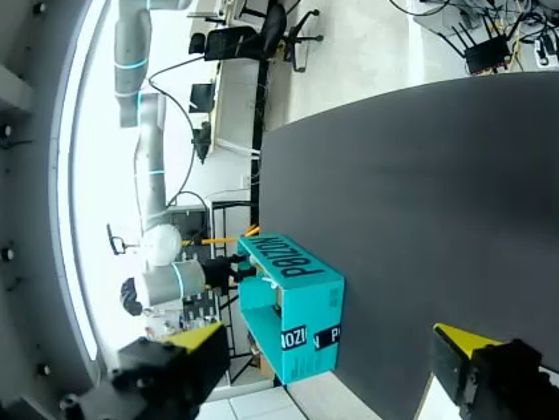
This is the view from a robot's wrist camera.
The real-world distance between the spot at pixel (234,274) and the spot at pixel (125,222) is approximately nine feet.
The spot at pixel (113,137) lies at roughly nine feet from the camera.
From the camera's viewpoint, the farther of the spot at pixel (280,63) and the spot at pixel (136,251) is the spot at pixel (280,63).
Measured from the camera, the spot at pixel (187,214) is ten feet away.
